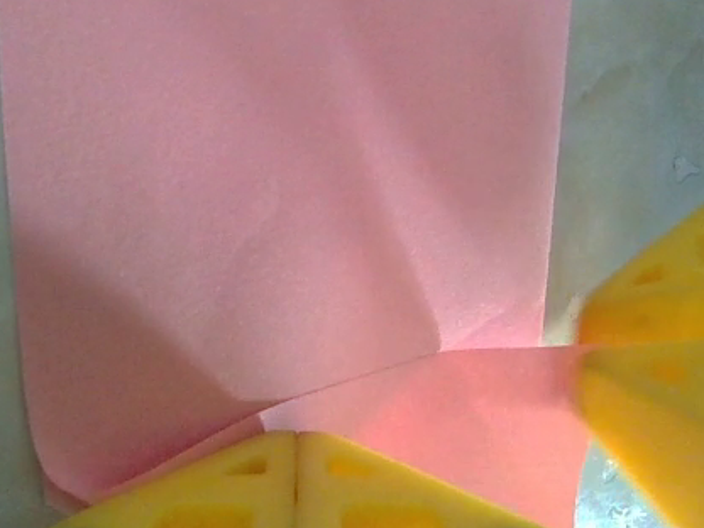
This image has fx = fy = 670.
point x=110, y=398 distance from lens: 7.5 cm
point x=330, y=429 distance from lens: 10.2 cm
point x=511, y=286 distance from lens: 12.9 cm
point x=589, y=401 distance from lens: 11.9 cm
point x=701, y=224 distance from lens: 13.0 cm
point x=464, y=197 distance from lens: 11.3 cm
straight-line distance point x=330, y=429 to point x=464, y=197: 4.4 cm
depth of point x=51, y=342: 6.9 cm
